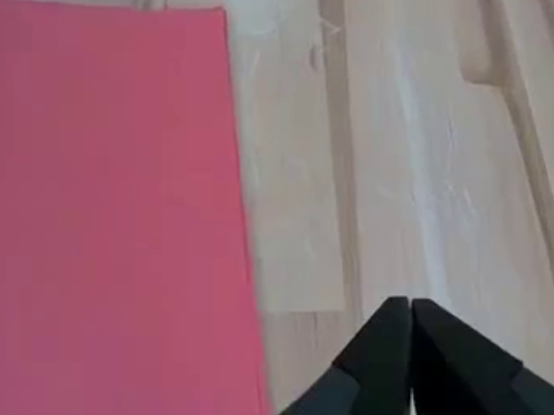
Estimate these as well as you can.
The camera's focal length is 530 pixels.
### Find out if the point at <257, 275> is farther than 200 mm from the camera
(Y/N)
Y

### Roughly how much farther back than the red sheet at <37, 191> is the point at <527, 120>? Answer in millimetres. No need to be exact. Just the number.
57

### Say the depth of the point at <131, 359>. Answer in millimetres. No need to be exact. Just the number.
229

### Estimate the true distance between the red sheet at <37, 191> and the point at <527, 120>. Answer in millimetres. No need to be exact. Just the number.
272

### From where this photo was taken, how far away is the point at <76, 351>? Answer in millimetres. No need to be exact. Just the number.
229

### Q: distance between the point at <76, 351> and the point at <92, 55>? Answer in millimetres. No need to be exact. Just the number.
150

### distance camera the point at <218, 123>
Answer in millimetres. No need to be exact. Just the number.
283

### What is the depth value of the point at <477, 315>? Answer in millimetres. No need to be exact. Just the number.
255

